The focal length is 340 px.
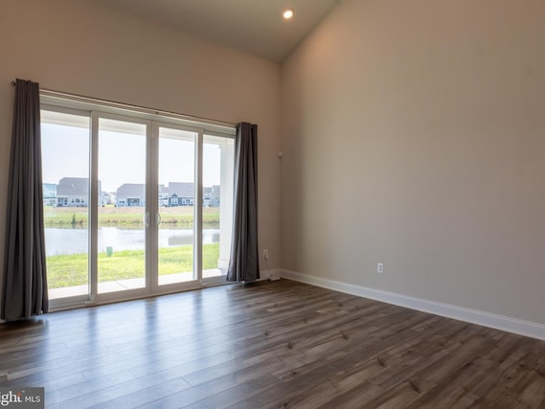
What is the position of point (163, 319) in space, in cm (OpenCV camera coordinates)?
(-118, 125, 371)

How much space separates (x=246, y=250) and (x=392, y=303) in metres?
2.30

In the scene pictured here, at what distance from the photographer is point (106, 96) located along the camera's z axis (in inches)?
166

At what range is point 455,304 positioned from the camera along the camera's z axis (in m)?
3.71

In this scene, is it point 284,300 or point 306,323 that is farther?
point 284,300

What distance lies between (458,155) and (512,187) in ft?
2.09

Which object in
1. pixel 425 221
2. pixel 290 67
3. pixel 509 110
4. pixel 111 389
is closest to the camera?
pixel 111 389

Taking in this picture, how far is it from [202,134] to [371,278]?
10.6ft

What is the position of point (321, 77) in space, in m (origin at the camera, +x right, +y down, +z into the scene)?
(0.77, -1.99, 5.26)

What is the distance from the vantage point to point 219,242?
17.7 feet

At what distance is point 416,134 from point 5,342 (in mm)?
4739

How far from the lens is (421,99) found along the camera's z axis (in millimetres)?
4015

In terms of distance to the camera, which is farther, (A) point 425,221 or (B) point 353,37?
(B) point 353,37

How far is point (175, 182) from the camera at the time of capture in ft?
16.2

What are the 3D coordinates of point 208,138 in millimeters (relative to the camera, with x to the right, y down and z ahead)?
(-995, -1029, 5305)

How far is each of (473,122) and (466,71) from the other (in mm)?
569

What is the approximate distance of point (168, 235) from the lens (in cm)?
485

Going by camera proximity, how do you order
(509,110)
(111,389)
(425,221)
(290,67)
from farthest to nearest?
(290,67)
(425,221)
(509,110)
(111,389)

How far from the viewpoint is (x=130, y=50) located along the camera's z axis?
14.5 ft

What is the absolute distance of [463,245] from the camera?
366 centimetres

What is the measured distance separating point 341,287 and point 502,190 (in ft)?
8.06

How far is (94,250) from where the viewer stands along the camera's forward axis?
426 centimetres

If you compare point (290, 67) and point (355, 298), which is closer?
point (355, 298)
